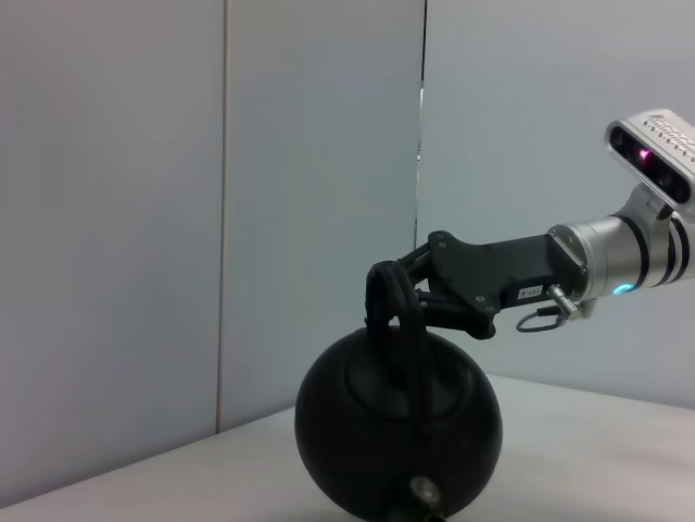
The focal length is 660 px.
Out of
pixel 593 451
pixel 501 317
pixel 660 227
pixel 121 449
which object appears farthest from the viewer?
pixel 501 317

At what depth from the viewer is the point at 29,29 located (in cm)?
46.7

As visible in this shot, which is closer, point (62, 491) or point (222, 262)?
point (62, 491)

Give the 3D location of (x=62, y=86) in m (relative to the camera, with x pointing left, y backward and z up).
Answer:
(0.203, -0.490, 0.130)

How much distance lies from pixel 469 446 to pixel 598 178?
1.851ft

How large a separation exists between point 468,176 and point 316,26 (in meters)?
0.310

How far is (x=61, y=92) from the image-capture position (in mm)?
489

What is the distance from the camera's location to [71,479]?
523mm

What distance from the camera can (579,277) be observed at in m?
0.448

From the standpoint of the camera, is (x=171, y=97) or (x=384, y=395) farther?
(x=171, y=97)

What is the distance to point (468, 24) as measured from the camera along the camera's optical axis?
906 mm

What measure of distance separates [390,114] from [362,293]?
239 mm

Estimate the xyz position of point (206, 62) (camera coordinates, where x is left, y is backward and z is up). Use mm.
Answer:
(120, -602, 182)

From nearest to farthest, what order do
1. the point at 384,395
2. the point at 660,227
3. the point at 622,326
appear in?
the point at 384,395
the point at 660,227
the point at 622,326

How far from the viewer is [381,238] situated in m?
0.879

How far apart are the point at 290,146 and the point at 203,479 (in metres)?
0.349

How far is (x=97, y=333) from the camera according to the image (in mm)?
530

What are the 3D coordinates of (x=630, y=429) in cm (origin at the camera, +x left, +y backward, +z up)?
(-30.3, -69.7, -17.3)

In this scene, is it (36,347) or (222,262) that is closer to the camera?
(36,347)

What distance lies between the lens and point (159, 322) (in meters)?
0.579

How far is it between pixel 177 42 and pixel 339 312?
1.215 feet

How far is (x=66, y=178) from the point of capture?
1.634 ft

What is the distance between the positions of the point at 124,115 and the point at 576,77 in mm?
568
